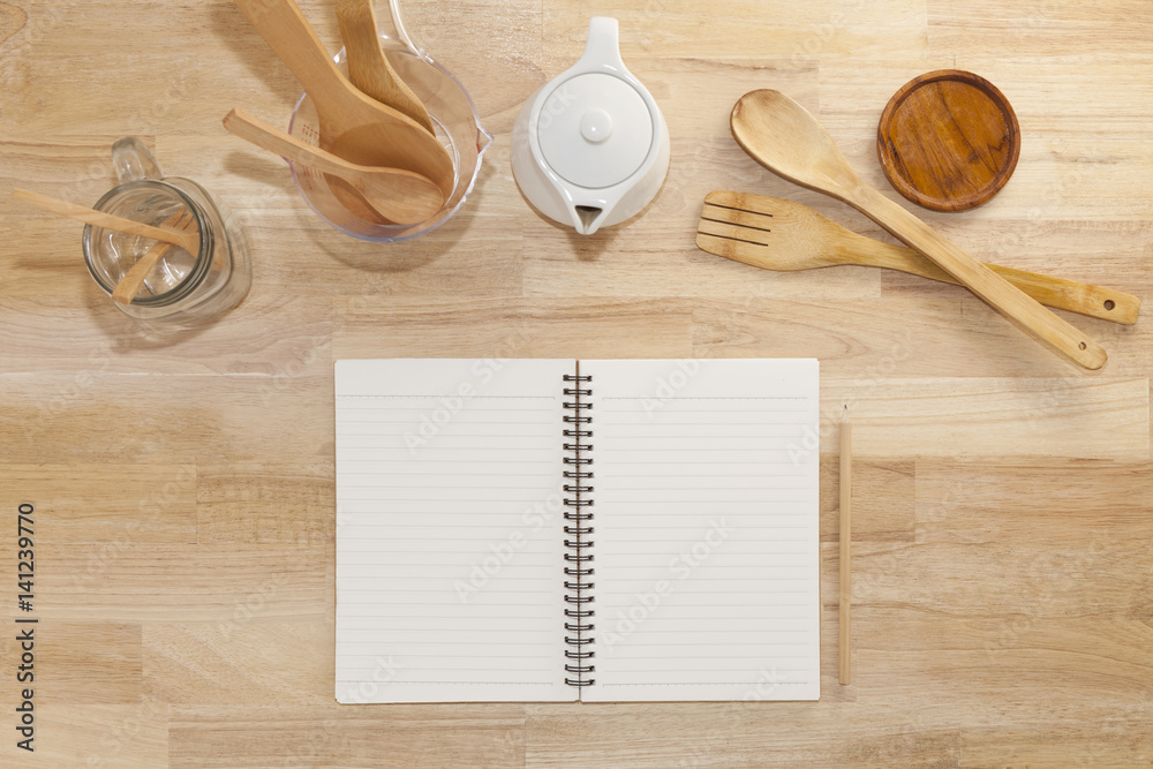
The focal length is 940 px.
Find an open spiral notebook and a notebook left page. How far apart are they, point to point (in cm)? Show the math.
Open spiral notebook: at (578, 529), depth ≈ 57.8 cm
Notebook left page: at (451, 530), depth ≈ 58.2 cm
Difference in the image plane ≈ 7.9 cm
Depth difference = 58.2 − 57.8 = 0.4 cm
Distance = √(difference in the image plane² + depth difference²) = √(7.9² + 0.4²) = 7.9 cm
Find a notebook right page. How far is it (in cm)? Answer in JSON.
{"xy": [705, 530], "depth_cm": 58.2}
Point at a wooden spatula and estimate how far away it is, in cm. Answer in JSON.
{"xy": [835, 247], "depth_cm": 57.5}
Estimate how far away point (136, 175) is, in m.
0.548
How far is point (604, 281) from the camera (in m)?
0.586
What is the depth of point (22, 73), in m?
0.587
